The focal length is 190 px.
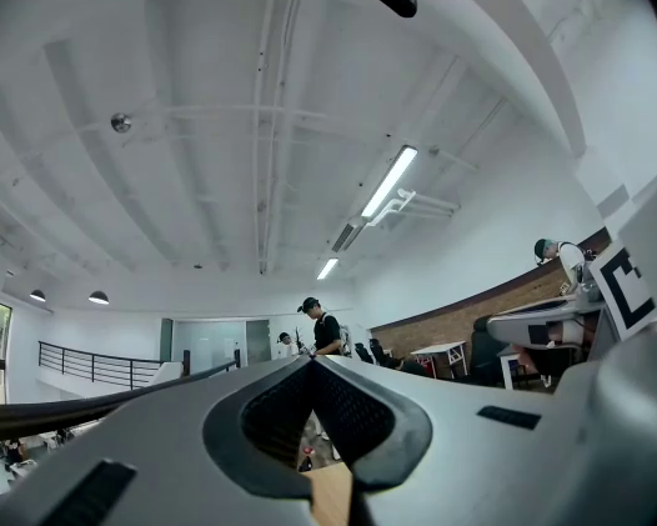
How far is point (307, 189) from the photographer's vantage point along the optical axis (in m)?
2.755

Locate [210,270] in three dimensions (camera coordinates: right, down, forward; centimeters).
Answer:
(-326.7, 21.2, 463.5)

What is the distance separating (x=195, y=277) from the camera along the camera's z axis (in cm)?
442.3

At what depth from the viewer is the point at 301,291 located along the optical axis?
537.2cm

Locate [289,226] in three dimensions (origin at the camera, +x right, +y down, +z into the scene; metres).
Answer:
(-0.760, -0.707, 3.546)

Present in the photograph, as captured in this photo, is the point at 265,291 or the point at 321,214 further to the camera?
the point at 265,291

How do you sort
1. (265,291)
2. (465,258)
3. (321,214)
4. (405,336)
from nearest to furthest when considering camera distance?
(465,258) < (321,214) < (405,336) < (265,291)

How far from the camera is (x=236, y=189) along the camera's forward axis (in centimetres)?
256.5

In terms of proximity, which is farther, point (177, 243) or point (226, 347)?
point (226, 347)

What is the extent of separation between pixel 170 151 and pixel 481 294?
14.901 ft

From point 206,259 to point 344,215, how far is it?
3616 mm

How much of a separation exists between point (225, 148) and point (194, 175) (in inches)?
27.93

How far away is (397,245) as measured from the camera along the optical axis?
13.318 feet

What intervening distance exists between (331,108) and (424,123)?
104.2 centimetres

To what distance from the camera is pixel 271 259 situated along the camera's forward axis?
4326mm

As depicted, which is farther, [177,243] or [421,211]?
[177,243]

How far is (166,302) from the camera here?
393.2cm

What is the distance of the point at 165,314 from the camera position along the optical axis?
3.884m

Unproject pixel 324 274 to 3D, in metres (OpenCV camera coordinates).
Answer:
(-0.104, 0.268, 4.445)

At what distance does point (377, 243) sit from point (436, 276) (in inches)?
56.58

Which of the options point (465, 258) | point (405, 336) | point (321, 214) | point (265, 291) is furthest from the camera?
point (265, 291)

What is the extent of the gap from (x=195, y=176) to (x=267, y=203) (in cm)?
115.7

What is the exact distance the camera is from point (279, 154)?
2041 millimetres
